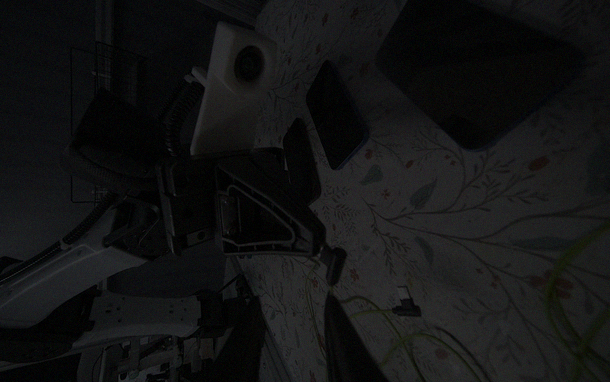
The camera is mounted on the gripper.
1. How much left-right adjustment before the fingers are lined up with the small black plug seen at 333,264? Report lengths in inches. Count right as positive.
0.7
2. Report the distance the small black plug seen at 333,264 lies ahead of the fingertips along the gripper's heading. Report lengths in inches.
0.5
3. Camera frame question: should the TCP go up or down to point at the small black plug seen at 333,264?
up
